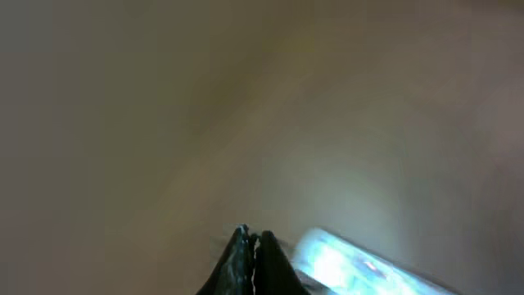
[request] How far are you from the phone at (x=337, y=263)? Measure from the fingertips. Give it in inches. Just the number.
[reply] 12.9
